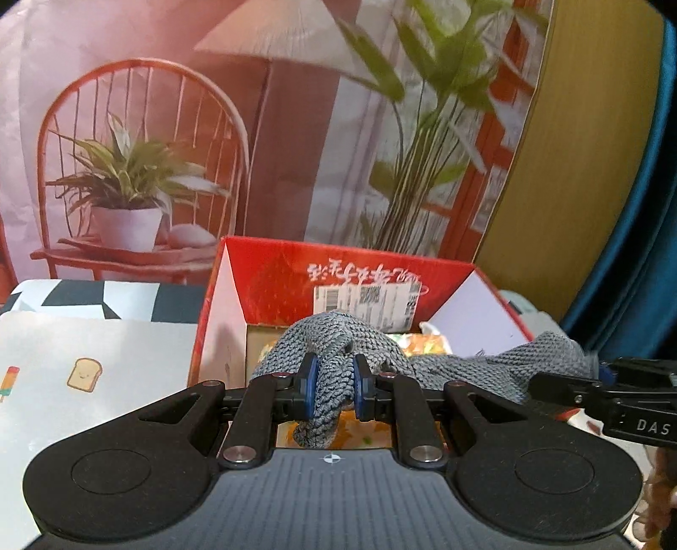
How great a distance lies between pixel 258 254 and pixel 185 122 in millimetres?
270

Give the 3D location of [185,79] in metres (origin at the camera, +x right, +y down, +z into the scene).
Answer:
(-0.214, -0.301, 0.353)

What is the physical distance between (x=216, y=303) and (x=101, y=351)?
0.193 metres

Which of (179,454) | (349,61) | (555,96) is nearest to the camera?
(179,454)

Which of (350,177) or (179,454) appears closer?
(179,454)

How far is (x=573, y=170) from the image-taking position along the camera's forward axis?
0.489m

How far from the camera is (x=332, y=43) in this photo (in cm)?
36.8

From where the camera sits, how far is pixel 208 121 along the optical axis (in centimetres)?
40.4

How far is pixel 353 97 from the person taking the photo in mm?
431

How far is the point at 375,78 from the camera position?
415 millimetres

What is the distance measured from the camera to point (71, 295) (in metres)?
0.346

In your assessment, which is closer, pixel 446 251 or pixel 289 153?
pixel 289 153

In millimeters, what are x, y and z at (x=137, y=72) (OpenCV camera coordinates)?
(-289, -315, 320)

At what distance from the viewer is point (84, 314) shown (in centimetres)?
32.6

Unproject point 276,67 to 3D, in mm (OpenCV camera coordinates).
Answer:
(-83, -319, 377)

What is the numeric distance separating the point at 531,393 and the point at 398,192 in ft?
1.458

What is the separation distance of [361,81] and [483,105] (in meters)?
0.238

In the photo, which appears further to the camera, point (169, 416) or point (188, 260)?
point (188, 260)

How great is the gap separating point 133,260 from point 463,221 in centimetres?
65.7

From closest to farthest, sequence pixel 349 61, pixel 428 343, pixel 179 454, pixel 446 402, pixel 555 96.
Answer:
pixel 179 454, pixel 446 402, pixel 428 343, pixel 349 61, pixel 555 96

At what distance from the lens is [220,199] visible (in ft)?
1.606

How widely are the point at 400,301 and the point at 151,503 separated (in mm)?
362

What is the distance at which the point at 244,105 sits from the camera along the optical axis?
40.3 cm
